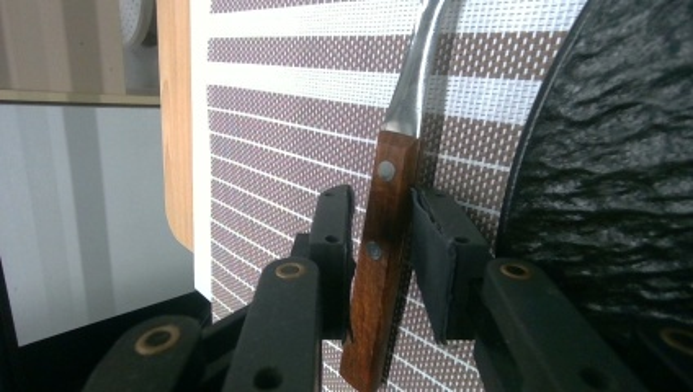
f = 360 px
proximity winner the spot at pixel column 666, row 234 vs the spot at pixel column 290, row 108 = the spot at pixel column 666, row 234
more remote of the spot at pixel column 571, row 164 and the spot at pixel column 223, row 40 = the spot at pixel column 223, row 40
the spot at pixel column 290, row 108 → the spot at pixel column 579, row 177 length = 112mm
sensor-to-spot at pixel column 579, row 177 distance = 66mm
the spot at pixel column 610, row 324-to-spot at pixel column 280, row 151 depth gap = 98mm
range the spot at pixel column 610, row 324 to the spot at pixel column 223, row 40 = 184mm
